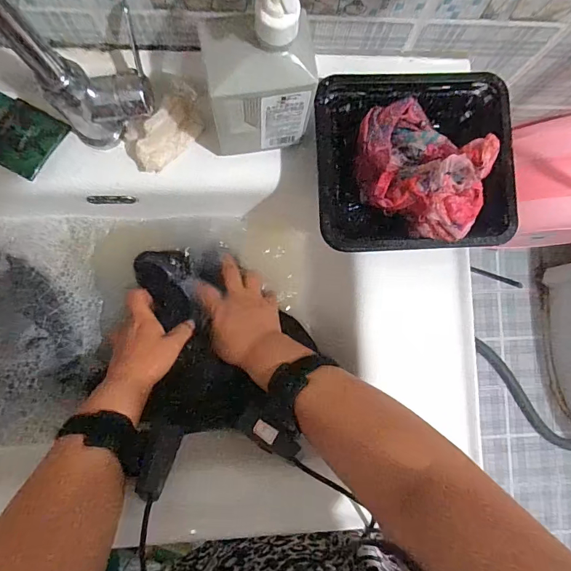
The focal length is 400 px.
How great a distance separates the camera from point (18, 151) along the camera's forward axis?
415 mm

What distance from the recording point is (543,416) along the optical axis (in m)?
1.233

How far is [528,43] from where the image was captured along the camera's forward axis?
427mm

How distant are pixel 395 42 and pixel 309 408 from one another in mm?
375

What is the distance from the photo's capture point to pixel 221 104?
1.092 feet

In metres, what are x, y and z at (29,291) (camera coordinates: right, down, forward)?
(-0.308, 0.007, 0.490)

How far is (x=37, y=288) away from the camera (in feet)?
1.612

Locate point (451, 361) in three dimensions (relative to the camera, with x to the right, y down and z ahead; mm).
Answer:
(190, 87, 453)

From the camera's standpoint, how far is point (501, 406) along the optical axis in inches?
48.16

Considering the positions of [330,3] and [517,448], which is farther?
[517,448]

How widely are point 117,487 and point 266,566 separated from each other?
340 millimetres

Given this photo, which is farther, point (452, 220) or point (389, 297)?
point (389, 297)

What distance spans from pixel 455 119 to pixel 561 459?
1.246 m

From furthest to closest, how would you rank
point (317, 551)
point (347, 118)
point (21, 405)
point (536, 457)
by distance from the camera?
point (536, 457) → point (317, 551) → point (21, 405) → point (347, 118)

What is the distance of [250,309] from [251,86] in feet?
0.811

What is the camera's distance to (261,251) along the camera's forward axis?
21.25 inches

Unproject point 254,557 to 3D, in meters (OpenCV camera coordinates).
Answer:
(-0.048, 0.429, 0.621)

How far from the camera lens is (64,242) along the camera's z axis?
1.651ft

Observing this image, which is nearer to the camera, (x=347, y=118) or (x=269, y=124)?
(x=269, y=124)

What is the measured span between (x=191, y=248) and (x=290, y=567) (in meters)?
0.461

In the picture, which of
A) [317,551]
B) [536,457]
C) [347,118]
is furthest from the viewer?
[536,457]

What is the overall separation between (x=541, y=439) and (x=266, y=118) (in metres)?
1.336

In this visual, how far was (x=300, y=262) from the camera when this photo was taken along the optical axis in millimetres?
538
